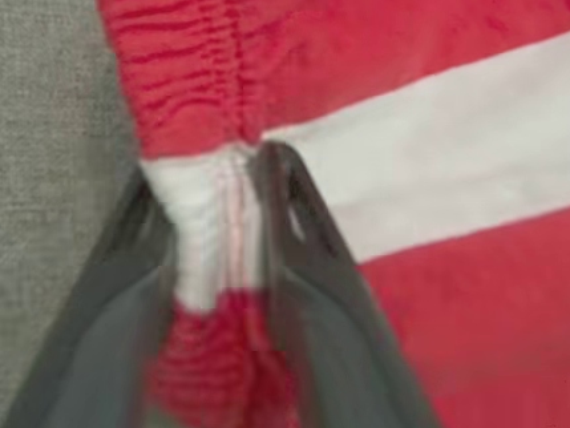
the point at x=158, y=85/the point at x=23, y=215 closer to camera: The point at x=158, y=85.
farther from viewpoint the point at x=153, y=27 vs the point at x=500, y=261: The point at x=500, y=261.
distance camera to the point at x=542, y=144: 12.5 cm.
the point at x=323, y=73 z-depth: 11.2 cm.
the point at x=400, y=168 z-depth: 11.8 cm.
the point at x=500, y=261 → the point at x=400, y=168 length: 2.3 cm.
